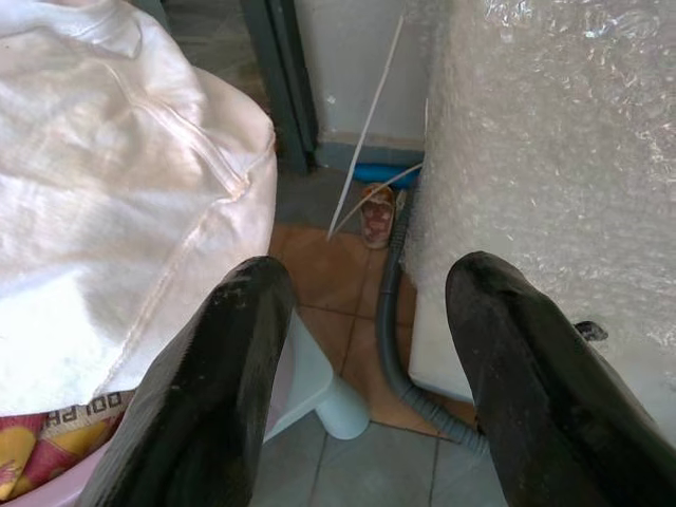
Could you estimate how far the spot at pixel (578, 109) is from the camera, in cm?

Approx. 18.5 cm.

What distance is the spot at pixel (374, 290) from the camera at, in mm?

Approx. 881 mm.

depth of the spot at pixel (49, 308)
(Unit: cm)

Approx. 17.5 cm.

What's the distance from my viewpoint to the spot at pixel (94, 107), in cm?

Approx. 20.7 cm.

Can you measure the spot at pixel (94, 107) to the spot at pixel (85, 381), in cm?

Approx. 12.9 cm.

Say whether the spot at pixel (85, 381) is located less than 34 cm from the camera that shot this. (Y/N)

Y.

